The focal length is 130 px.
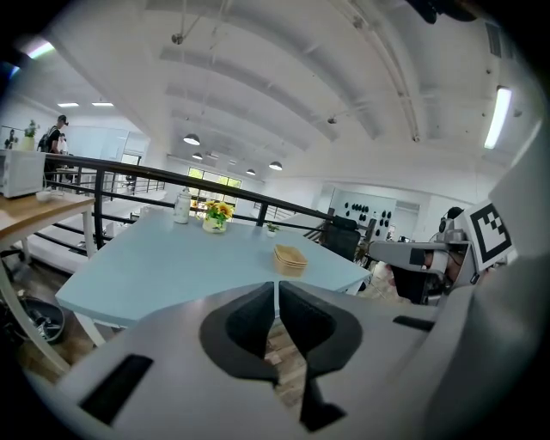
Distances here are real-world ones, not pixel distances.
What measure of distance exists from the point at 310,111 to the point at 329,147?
1519mm

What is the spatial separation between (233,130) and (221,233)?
5.264 metres

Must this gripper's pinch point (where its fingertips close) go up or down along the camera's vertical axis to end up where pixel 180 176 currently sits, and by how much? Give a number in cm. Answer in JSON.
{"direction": "up", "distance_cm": 36.9}

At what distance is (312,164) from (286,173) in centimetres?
143.3

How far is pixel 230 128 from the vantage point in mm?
4225

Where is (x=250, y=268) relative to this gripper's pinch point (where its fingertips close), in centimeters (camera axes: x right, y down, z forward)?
(-9.3, 11.5, 32.4)

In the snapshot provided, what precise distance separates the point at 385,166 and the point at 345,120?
1.638 m

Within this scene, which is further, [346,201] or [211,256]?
[346,201]

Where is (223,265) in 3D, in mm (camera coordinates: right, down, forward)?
(-171, 150, 406)

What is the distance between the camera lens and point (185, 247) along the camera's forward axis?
418 millimetres

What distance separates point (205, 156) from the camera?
5.525m

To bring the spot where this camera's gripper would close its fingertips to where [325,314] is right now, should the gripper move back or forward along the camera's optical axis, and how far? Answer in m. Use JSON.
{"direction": "back", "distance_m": 0.051}

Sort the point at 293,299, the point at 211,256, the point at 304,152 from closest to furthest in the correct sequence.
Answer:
1. the point at 293,299
2. the point at 211,256
3. the point at 304,152

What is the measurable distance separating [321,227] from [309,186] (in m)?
1.857

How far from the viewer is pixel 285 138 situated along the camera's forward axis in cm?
449.3

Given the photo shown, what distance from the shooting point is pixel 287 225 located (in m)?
1.470

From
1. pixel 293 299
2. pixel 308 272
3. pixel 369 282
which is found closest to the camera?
pixel 293 299

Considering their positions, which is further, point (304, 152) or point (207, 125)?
point (304, 152)

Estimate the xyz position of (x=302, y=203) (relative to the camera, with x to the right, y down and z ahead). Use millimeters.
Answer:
(1108, -701, 5249)

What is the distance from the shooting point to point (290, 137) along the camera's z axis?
4.415 meters

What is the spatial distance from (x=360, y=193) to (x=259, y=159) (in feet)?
16.361

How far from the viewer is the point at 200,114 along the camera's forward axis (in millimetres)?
3414

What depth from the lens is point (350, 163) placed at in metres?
3.523

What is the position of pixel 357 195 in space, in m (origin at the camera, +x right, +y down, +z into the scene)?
(3.494, -1.048, 4.912)

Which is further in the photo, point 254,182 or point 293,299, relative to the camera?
point 254,182

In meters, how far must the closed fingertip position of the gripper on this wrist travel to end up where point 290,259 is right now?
0.493

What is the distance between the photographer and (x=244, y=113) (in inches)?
138.26
